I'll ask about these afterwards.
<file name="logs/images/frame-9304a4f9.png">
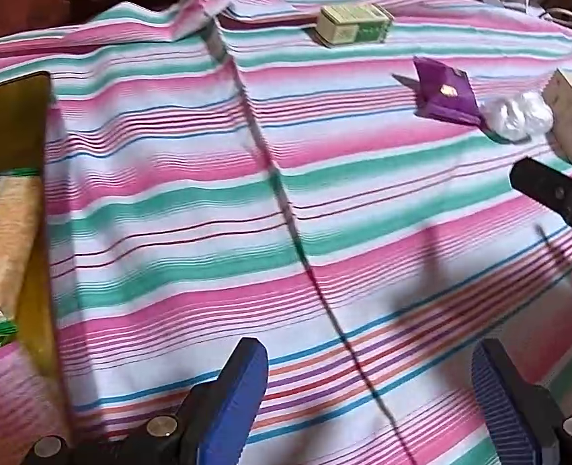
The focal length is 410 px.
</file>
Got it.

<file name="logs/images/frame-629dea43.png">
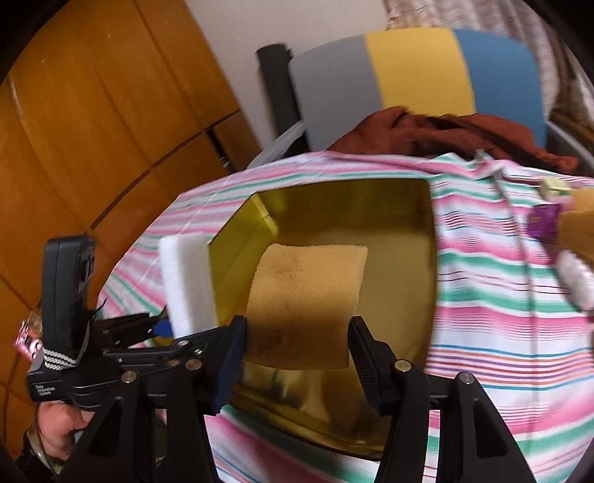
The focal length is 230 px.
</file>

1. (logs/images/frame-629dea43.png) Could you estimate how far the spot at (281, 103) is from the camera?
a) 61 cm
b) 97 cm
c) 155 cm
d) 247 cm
b
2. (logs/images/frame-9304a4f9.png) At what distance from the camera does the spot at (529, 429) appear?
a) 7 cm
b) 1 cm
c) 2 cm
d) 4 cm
a
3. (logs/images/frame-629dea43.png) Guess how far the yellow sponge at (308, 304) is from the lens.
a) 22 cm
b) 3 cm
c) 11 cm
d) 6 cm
c
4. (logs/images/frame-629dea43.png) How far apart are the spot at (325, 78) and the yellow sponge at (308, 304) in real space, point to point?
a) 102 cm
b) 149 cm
a
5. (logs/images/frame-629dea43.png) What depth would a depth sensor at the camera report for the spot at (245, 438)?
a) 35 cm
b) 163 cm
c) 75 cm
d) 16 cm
d
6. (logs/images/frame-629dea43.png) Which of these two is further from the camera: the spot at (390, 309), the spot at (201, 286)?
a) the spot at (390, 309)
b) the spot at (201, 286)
a
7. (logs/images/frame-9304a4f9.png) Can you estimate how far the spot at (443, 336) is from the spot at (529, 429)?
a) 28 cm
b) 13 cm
b
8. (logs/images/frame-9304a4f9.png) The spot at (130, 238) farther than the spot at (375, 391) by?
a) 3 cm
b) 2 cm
a
